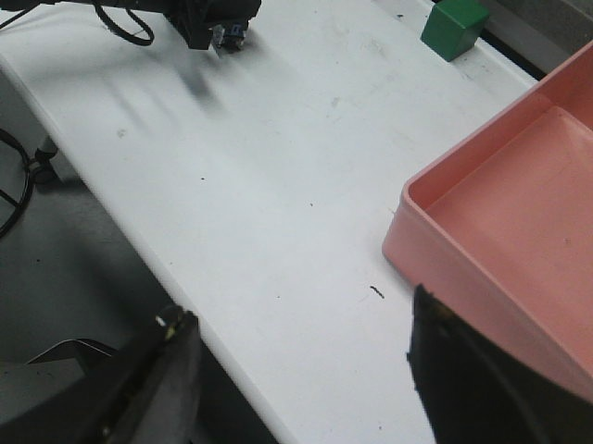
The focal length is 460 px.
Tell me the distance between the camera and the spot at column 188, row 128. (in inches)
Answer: around 18.2 inches
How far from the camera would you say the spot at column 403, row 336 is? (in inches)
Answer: around 15.1 inches
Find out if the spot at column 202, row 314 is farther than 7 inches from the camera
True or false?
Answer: true
